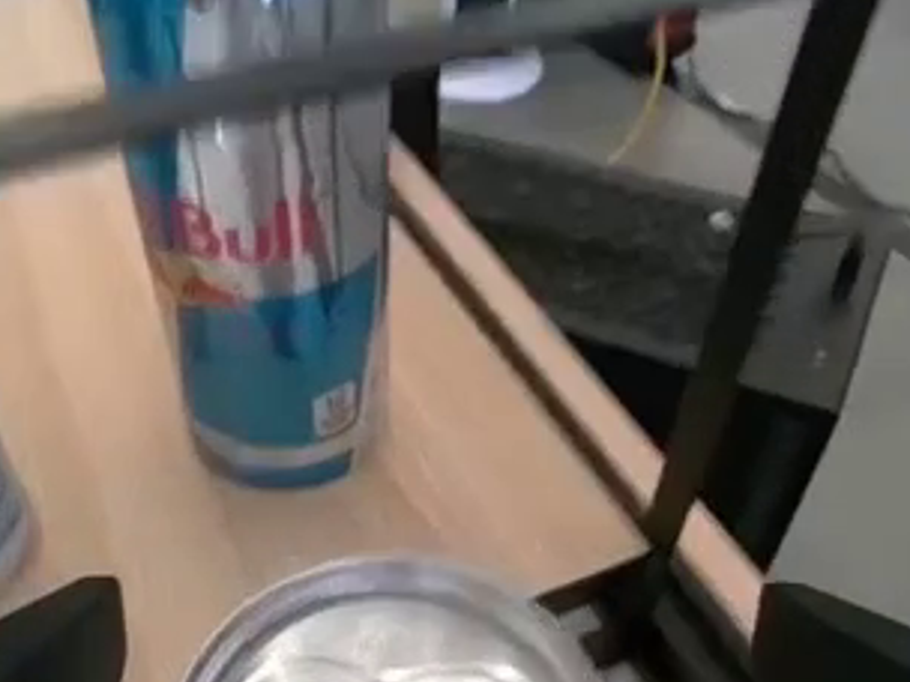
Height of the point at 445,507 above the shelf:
0 centimetres
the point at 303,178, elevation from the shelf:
9 centimetres
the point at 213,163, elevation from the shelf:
9 centimetres
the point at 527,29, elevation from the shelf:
13 centimetres
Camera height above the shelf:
18 centimetres
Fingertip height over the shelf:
9 centimetres
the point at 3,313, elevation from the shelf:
0 centimetres
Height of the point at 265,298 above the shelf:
6 centimetres
